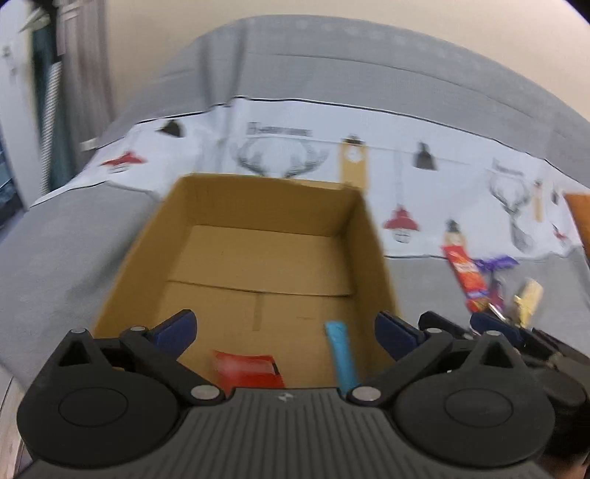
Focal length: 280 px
- Give a pixel on an open cardboard box, and its distance along the optical axis in cm.
= (372, 251), 33.1 centimeters
- Point to the blue stick packet.
= (341, 354)
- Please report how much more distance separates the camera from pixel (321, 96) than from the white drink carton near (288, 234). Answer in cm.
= no white drink carton in view
- Depth to pixel (102, 195), please. Answer in cm.
= 29.7
